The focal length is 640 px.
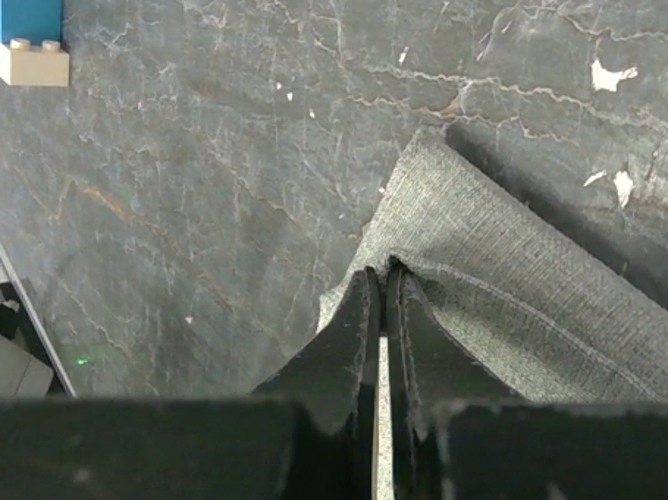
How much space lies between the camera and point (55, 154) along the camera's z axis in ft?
1.376

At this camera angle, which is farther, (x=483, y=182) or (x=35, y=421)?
(x=483, y=182)

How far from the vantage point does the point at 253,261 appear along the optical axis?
259mm

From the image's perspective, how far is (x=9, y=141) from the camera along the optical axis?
0.489m

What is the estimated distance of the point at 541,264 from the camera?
14.6 centimetres

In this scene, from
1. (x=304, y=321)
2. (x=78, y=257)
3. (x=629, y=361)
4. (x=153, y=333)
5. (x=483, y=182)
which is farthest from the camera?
(x=78, y=257)

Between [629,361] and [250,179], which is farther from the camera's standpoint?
[250,179]

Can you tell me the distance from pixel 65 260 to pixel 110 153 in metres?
0.113

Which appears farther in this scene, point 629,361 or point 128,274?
point 128,274

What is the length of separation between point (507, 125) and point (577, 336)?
0.182 ft

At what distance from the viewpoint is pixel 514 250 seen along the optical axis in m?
0.150

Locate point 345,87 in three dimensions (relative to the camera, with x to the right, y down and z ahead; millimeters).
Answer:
(4, -52, 201)

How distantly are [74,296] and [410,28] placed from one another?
1.076ft

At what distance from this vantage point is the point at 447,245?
0.162 metres

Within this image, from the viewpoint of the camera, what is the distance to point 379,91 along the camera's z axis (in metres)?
0.190

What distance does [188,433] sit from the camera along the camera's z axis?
0.035m

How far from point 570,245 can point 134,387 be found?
29.3 cm

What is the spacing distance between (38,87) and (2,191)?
0.138 metres

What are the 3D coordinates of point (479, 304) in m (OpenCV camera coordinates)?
(0.036, 0.013, 0.156)

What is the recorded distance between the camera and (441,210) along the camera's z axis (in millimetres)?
162

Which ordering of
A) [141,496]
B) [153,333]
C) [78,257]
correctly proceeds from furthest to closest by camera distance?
[78,257]
[153,333]
[141,496]

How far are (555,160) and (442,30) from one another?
0.161 ft

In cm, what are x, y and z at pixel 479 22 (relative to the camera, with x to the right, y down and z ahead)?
(3.8, -5.9, 15.8)
